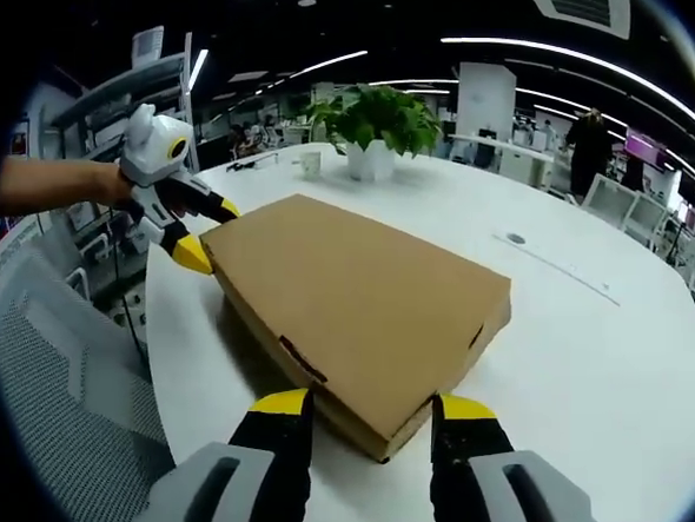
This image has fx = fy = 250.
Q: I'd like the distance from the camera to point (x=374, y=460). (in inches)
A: Point (x=374, y=460) sits about 5.5 in away.
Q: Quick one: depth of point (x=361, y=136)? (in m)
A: 0.540 m.
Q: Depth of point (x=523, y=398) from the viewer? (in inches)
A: It's about 6.3 in away.
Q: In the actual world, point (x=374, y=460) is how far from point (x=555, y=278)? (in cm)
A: Approximately 37.5 cm.
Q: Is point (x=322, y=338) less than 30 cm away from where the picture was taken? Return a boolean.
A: true
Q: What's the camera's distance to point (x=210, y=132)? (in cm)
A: 507.9 cm, roughly.
